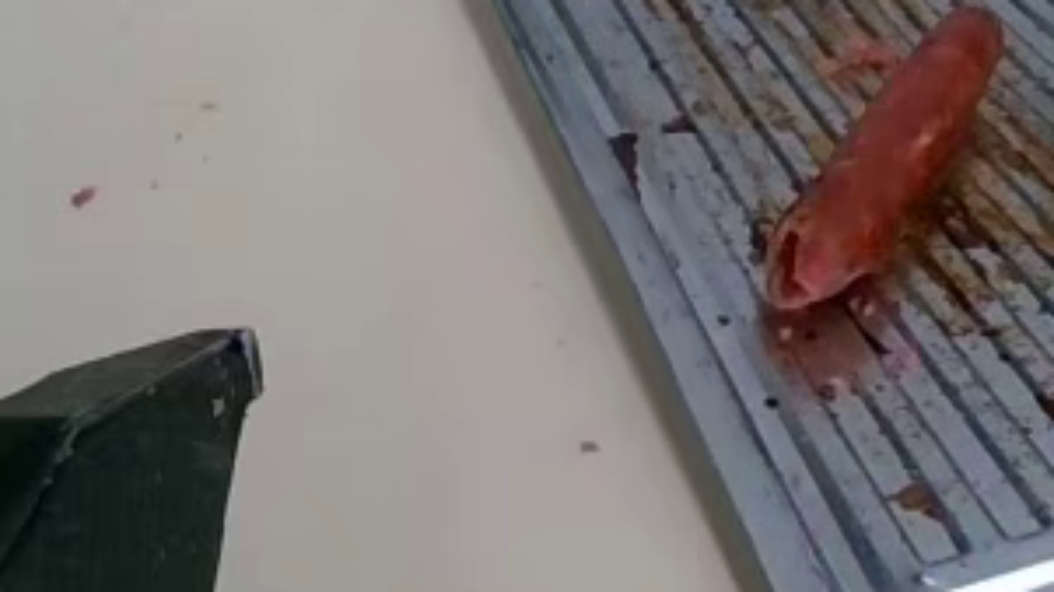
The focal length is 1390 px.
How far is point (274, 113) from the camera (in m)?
0.268
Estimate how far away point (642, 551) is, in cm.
18.3
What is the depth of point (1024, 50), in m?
0.295
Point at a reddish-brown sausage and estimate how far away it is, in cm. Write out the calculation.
Pixel: (831, 239)
Endpoints: (849, 134), (927, 193)
Apparent span = sqrt((927 - 849)^2 + (193 - 134)^2) = 98 px
Physical span ≈ 1.7 cm
Distance = focal length * physical span / apparent span = 1390 * 1.7 / 98 = 24.1 cm
